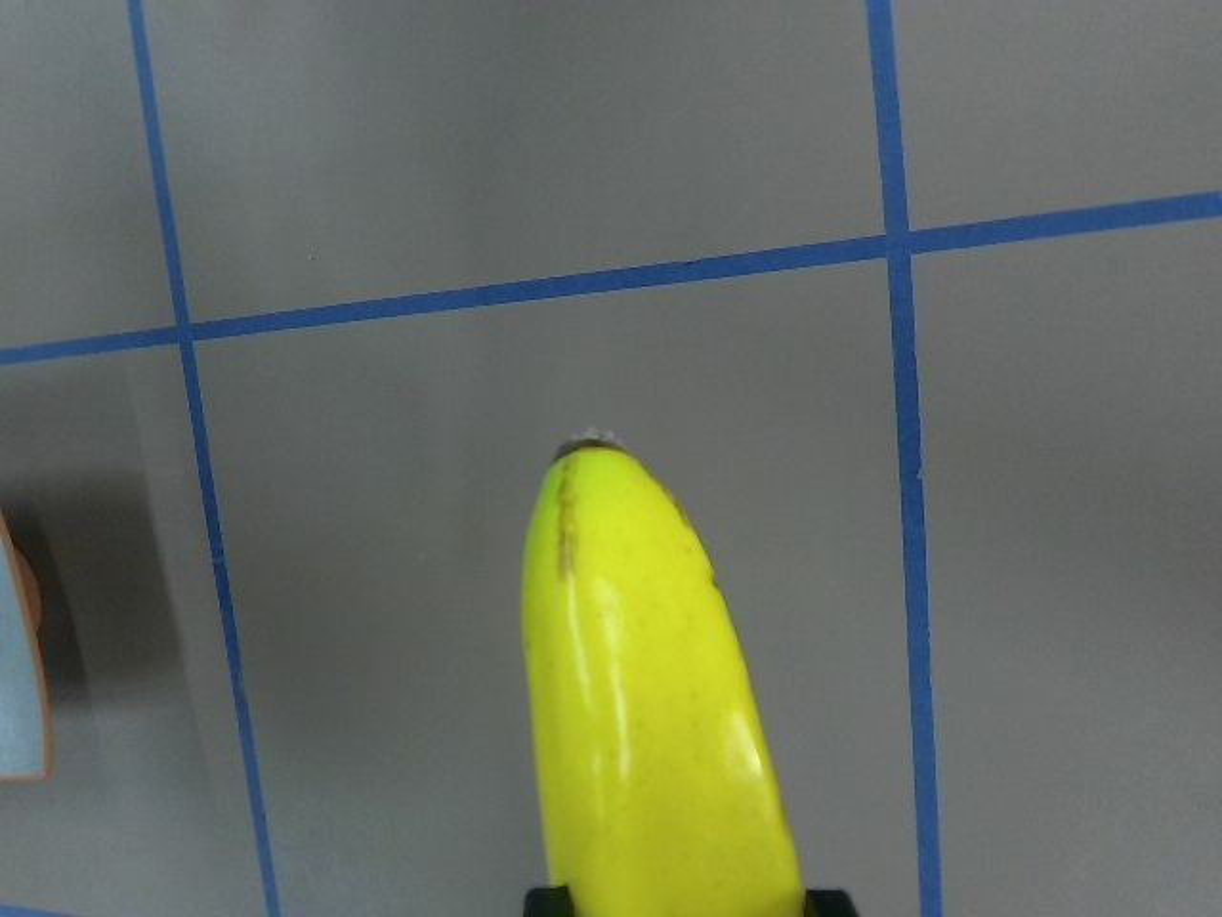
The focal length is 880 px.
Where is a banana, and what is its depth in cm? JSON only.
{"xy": [659, 797], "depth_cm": 14.4}
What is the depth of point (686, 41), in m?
0.406
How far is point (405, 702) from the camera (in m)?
0.511
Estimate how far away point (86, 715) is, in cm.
59.4
